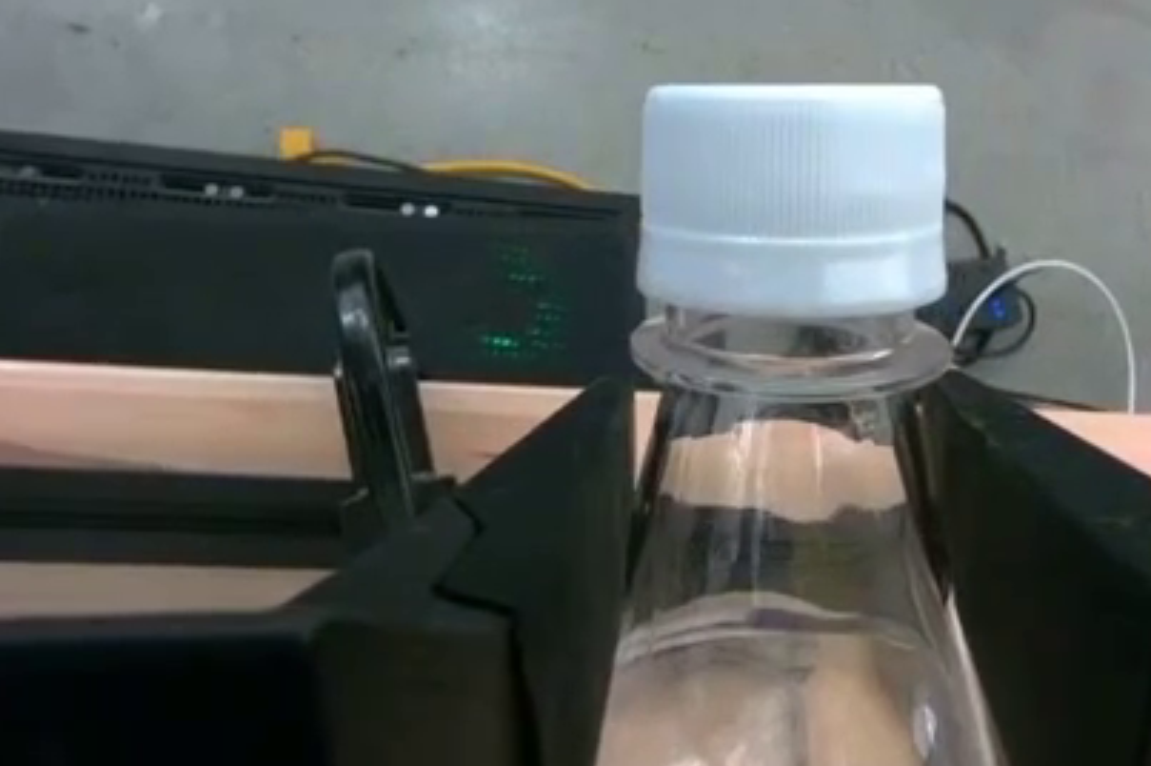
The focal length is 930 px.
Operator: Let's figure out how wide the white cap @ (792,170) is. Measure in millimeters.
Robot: It measures about 33 millimeters.
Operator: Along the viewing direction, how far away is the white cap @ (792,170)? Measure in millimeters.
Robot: Maybe 97 millimeters.
